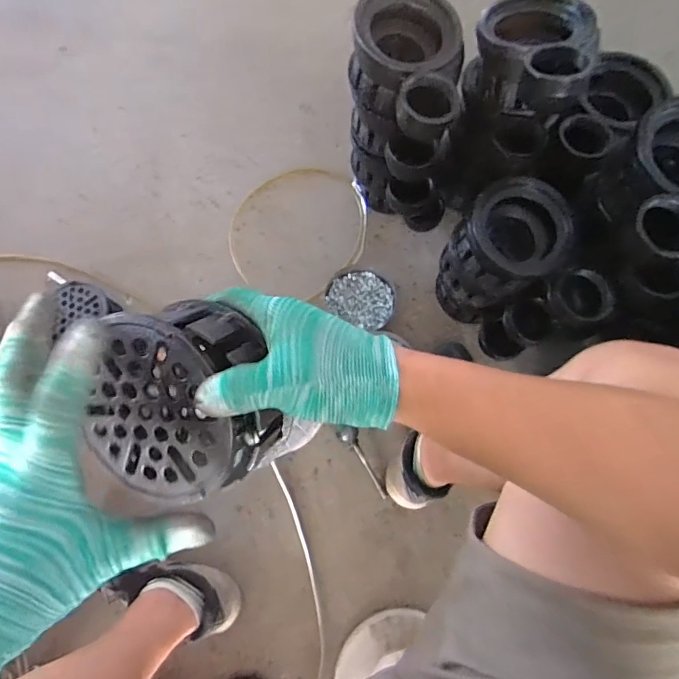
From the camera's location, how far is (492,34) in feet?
1.97

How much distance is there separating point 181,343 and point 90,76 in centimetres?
106.0

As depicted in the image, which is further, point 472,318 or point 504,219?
point 472,318

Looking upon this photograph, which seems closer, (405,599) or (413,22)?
(413,22)

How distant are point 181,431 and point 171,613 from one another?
18.39 inches

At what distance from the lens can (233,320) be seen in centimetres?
31.2

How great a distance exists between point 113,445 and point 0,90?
1104mm

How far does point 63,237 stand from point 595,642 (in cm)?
111.0

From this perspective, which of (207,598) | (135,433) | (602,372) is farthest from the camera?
(207,598)

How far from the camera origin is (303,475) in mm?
803

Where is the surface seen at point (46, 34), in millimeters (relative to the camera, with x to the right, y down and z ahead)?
(-668, -695, 1016)

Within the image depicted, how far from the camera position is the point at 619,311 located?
66.8 cm

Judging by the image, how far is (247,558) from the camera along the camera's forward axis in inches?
30.50

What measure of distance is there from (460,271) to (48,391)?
0.59 m

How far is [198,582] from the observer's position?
2.246 feet

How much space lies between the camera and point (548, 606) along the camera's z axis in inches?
14.33

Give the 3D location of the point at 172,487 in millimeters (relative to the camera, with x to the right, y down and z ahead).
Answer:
(-118, 104, 322)

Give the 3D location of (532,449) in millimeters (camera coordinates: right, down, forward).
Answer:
(116, 66, 278)

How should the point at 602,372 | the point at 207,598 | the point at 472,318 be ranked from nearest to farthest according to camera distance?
1. the point at 602,372
2. the point at 207,598
3. the point at 472,318

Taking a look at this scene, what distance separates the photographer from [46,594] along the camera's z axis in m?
0.23

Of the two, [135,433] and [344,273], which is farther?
[344,273]

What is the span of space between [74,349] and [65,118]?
1.04 metres

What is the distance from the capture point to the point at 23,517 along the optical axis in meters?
0.23
